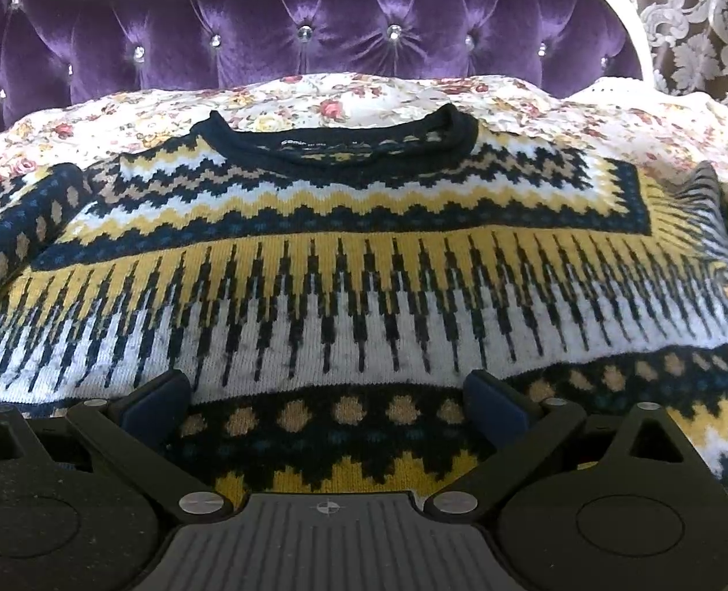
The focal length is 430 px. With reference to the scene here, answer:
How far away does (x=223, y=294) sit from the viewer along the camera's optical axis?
0.16 meters

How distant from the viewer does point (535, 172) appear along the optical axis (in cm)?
24.6

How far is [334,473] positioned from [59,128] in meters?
0.37

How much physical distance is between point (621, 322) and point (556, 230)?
65 millimetres

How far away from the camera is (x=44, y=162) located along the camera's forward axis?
0.25m

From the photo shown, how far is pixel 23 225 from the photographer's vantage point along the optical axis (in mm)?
152

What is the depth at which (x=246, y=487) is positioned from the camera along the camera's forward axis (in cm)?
10.5

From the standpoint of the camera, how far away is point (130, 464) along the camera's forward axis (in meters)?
0.07

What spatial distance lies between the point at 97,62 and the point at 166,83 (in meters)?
0.09

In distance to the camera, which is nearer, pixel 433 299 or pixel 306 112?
pixel 433 299

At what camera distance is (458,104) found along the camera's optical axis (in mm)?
351

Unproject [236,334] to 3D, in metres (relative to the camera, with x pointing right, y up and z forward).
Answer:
(-0.045, -0.014, 0.147)

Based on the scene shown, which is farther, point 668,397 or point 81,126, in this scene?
point 81,126

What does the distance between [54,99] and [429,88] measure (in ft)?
1.37

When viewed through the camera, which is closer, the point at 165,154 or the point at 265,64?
the point at 165,154

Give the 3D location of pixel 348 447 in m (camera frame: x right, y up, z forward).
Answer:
(-0.004, -0.043, 0.117)

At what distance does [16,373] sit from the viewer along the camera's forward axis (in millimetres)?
122
